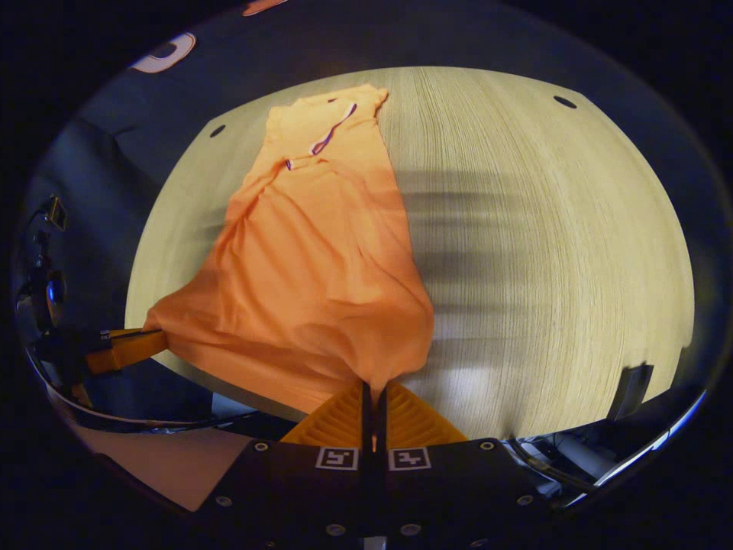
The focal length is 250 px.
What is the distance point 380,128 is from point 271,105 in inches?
14.00

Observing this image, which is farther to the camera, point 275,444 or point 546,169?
point 546,169

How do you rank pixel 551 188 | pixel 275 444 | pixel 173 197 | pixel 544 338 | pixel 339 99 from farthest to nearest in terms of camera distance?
pixel 173 197
pixel 339 99
pixel 551 188
pixel 544 338
pixel 275 444

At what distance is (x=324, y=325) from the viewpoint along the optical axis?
0.707 feet

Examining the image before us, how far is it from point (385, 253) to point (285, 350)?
14.3cm

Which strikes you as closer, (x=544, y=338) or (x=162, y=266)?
(x=544, y=338)

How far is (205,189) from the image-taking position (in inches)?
14.81

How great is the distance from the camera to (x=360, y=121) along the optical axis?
299mm

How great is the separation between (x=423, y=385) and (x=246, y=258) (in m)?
0.247

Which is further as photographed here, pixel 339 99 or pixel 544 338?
pixel 339 99

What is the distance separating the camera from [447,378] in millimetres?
194

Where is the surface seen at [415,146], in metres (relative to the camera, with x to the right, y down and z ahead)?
(0.063, -0.191, 0.275)

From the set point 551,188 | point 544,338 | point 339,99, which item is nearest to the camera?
point 544,338

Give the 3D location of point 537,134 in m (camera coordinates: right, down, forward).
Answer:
(0.250, -0.239, 0.236)

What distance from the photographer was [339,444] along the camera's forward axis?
0.077 meters

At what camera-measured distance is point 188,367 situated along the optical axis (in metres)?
0.279

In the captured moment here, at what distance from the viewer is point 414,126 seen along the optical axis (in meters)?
0.287

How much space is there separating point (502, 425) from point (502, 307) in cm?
13.2

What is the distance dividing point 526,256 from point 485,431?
0.197 metres

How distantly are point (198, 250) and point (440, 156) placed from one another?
0.386 metres

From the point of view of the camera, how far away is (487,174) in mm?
238

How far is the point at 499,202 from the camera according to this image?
225 millimetres

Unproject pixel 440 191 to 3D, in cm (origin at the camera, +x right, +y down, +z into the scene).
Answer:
(8.1, -10.5, 24.8)
